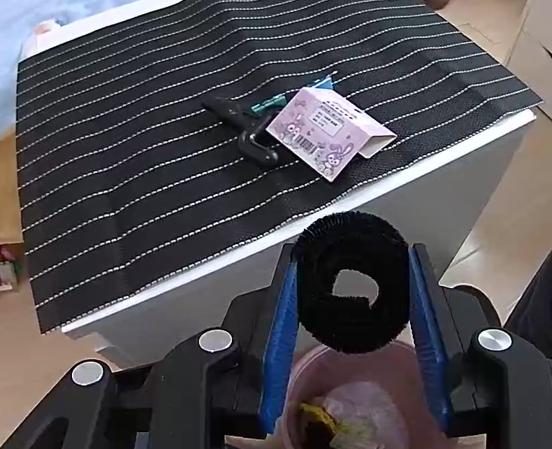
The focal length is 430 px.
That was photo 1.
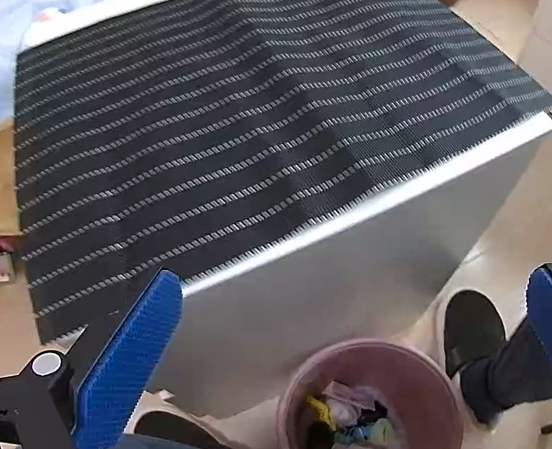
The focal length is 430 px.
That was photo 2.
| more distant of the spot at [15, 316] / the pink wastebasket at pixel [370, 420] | spot at [15, 316] |
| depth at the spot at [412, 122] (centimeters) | 29 |
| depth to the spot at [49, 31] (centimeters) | 37 |
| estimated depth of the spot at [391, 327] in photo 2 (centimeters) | 62 |
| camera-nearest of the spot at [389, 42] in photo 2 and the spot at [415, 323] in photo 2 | spot at [389, 42] in photo 2 |
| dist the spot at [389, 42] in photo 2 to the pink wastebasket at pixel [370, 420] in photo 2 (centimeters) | 52 |
